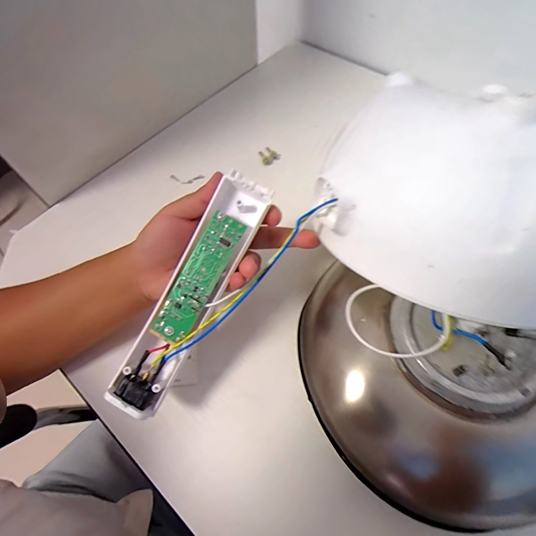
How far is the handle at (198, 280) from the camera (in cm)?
25.5
